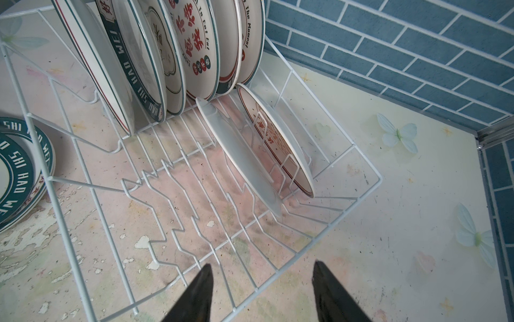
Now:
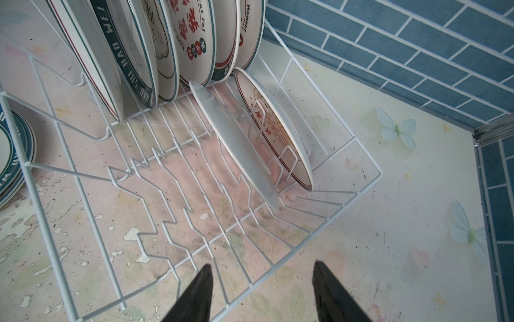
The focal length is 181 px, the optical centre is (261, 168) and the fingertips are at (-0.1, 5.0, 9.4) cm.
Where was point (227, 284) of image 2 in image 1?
[233, 289]
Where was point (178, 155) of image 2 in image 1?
[185, 165]
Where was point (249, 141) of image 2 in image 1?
[251, 151]
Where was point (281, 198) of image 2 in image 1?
[284, 205]
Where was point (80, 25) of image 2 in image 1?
[96, 47]
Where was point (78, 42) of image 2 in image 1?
[93, 63]
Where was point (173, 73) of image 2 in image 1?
[180, 88]
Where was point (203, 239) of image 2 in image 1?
[210, 245]
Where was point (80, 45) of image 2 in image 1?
[95, 66]
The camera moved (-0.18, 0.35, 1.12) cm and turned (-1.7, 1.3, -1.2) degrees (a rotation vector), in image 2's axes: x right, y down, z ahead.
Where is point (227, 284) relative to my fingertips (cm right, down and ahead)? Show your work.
Match in image 1: (233, 289)
Lens distortion: small
With the camera's turn undone = (233, 289) rotated by (1.7, -1.3, 1.2) degrees = (227, 281)
Parallax in y = 281 - 284 = -3 px, too small to triangulate
Depth ≈ 26.4 cm
Right of the camera ≈ -5.0 cm
Down from the camera ≈ 15.7 cm
From the fingertips = (right, down, depth) - fingertips = (-5.0, 15.7, 26.4) - (-0.1, 5.0, 9.4) = (-4.9, 10.7, 17.0) cm
Would closing now pinch that exact spot? no
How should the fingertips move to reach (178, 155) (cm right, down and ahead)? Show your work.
Match in image 1: (185, 165)
Lens distortion: small
With the camera's turn undone = (185, 165) rotated by (1.7, -1.3, 1.2) degrees = (180, 158)
Parallax in y = 158 - 155 = 3 px, too small to triangulate
Depth ≈ 31.0 cm
Right of the camera = (x - centre x) * depth / focal length = (178 - 261) * 31.0 / 181 = -14.2 cm
Down from the camera = (y - centre y) * depth / focal length = (155 - 168) * 31.0 / 181 = -2.2 cm
From the fingertips = (right, down, depth) - fingertips = (-14.2, -2.2, 31.0) - (-0.1, 5.0, 9.4) = (-14.1, -7.2, 21.6) cm
Would closing now pinch that exact spot? no
